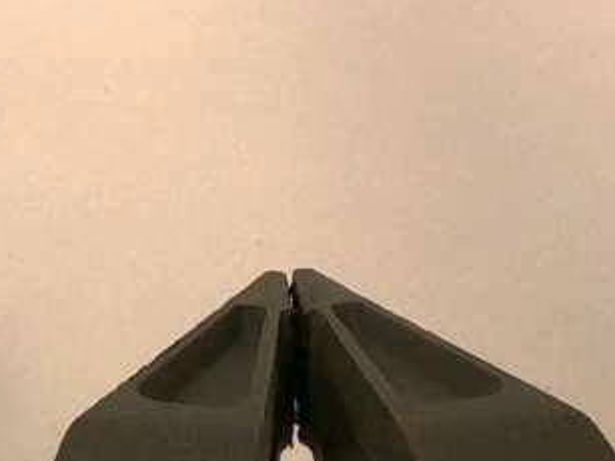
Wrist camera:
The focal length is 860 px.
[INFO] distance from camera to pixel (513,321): 45.3 cm.
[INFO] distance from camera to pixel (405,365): 10.1 cm.
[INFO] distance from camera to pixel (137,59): 53.7 cm.
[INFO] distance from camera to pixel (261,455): 8.1 cm.
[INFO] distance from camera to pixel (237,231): 48.1 cm.
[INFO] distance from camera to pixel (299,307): 12.7 cm.
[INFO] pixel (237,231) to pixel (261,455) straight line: 40.2 cm.
